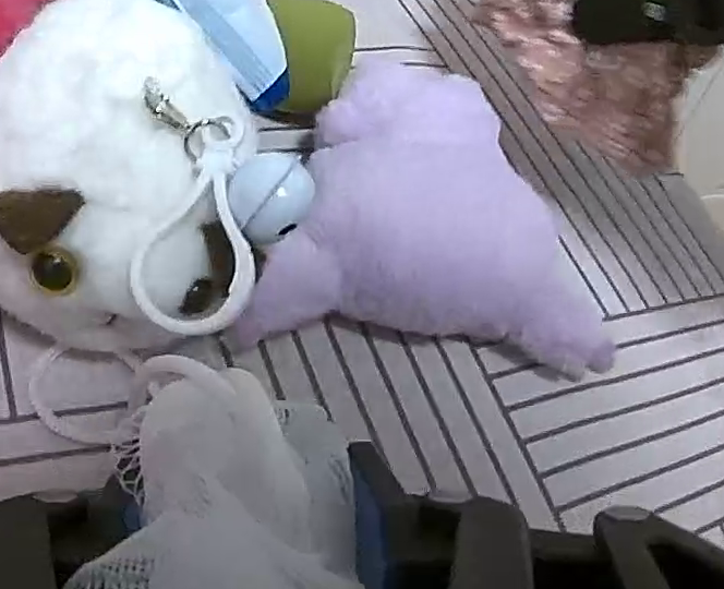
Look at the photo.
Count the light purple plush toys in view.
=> Just one.
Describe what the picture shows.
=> A gripper holds some white mesh material near a white plush animal with brown ears and a light purple plush toy, all on a pale surface with dark lines.
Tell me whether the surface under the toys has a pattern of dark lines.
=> Yes, it does.
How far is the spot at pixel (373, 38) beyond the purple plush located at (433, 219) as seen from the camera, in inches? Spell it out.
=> four inches
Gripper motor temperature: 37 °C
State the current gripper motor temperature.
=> The gripper motor temperature is 37 °C.
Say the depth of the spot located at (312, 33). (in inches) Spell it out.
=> ten inches
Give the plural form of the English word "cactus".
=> The plural of "cactus" is "cacti" or "cactuses".
